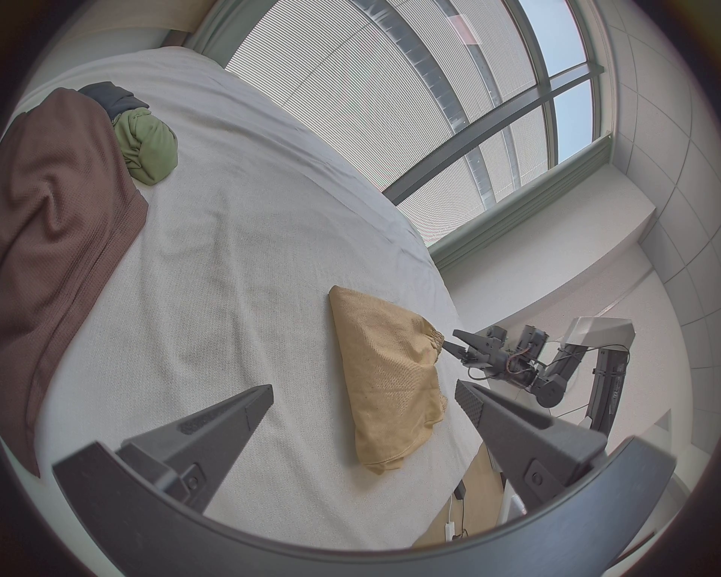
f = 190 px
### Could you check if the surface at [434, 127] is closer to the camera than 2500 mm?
yes

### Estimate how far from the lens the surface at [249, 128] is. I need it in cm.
around 35.2 cm

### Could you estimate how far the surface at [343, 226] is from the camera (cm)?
around 47.0 cm

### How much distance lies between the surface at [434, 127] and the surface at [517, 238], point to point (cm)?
around 139.9 cm

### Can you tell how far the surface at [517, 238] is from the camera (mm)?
around 1642 mm

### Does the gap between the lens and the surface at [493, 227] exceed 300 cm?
no

